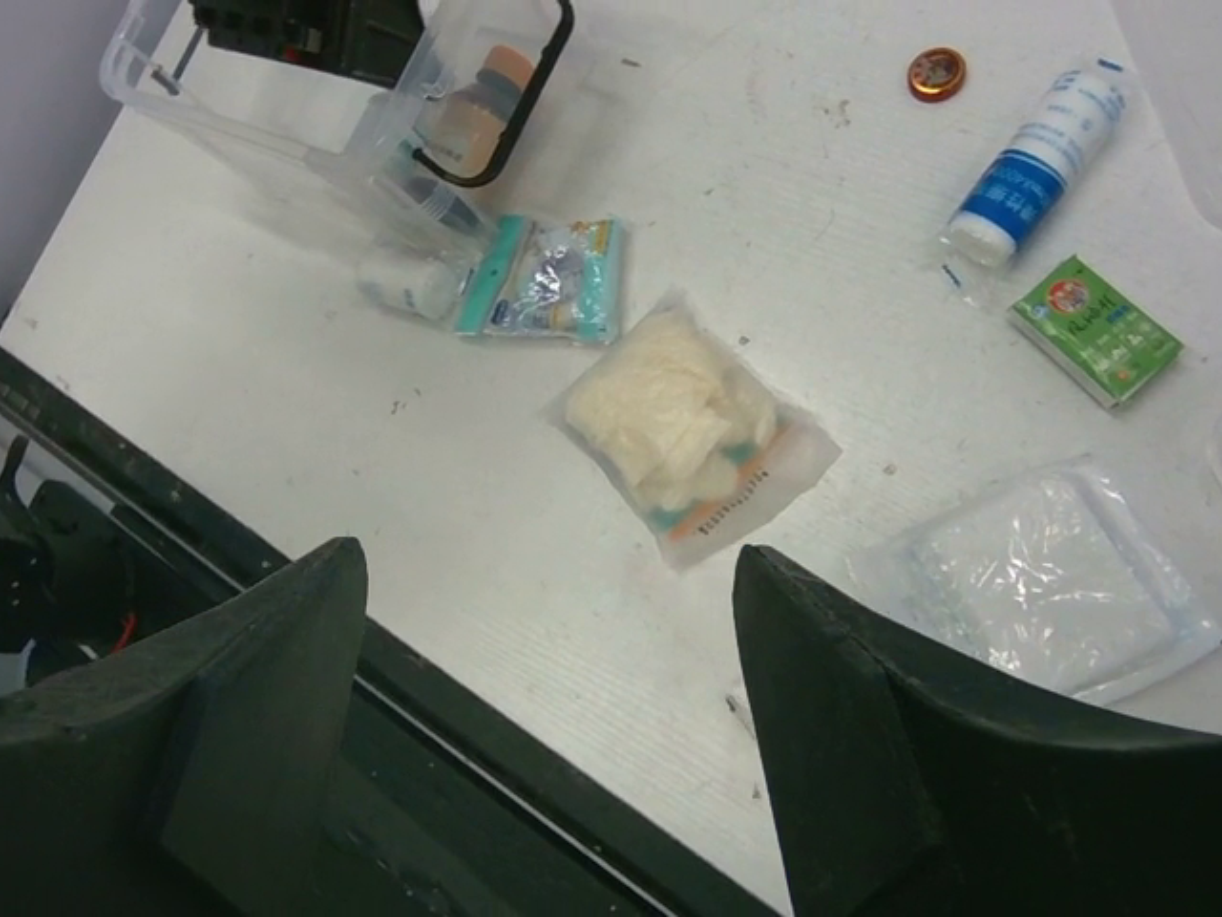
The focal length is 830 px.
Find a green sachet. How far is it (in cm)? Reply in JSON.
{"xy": [1096, 331], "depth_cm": 33.7}
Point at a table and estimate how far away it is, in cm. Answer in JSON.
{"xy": [331, 421], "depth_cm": 49.9}
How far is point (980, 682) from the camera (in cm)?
8.3
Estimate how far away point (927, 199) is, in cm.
39.5
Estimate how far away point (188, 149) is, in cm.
60.1
